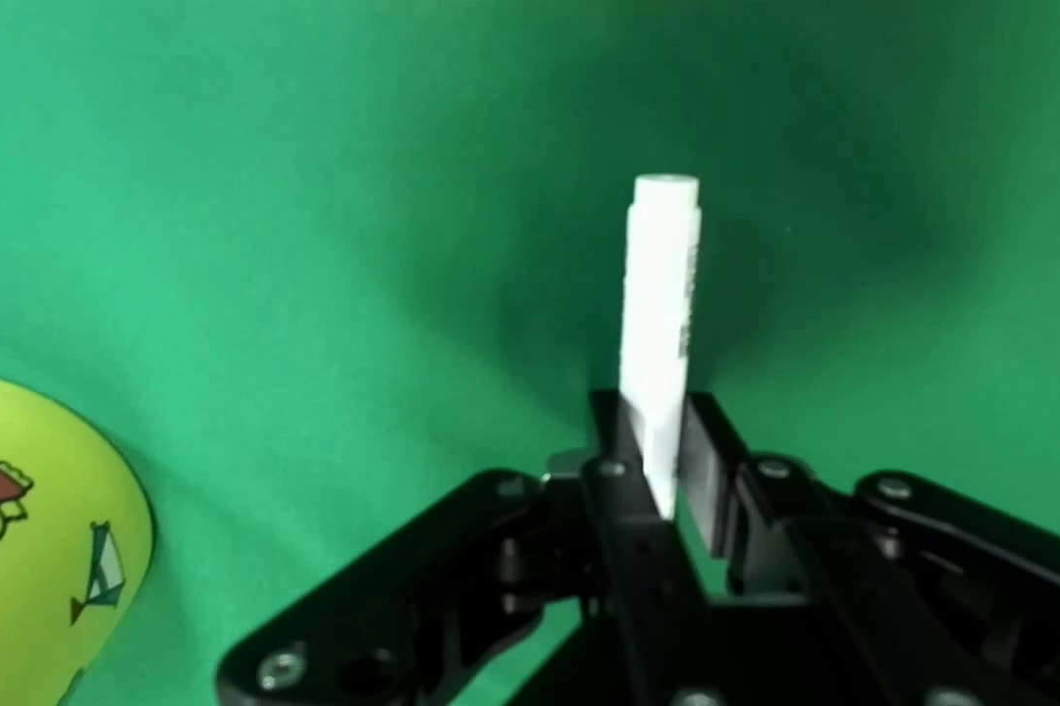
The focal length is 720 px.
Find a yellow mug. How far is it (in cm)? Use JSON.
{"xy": [24, 518], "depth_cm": 14.8}
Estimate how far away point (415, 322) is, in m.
0.17
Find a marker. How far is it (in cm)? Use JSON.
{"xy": [664, 214], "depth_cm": 14.1}
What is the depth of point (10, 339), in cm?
16.8
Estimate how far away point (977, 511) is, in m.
0.11
